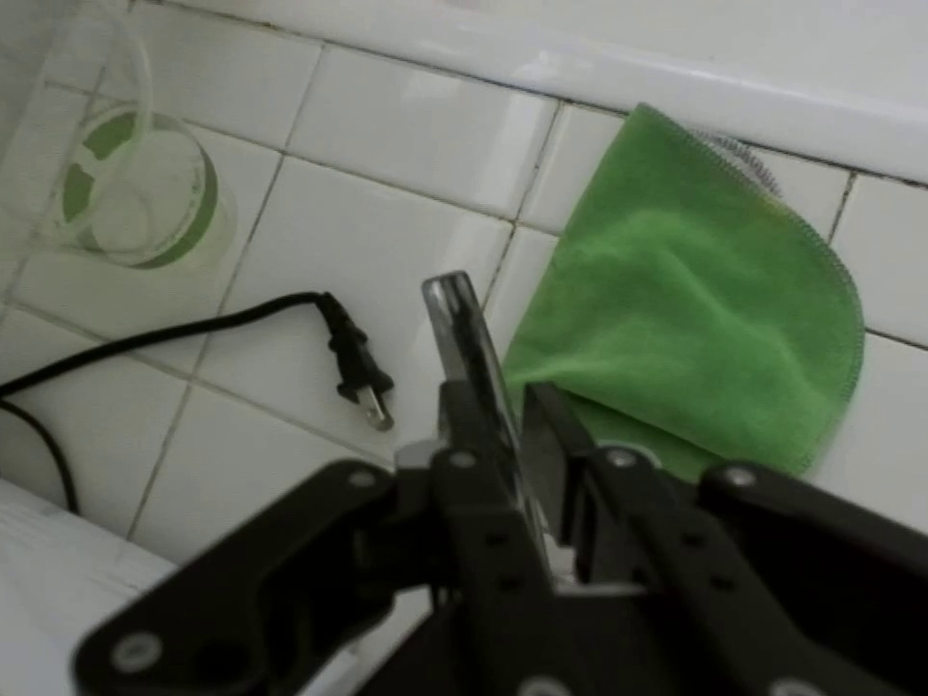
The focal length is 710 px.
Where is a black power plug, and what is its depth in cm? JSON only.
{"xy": [355, 362], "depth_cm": 28.8}
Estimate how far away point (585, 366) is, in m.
0.246
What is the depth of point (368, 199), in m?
0.314
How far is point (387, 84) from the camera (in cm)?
32.0
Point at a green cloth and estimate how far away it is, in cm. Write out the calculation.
Pixel: (700, 278)
Endpoints: (554, 247), (860, 377)
Apparent size = √((860 - 554)² + (377 - 247)²) = 332 px
Real size ≈ 11.6 cm
Depth = focal length × real size / apparent size = 710 × 11.6 / 332 = 24.8 cm
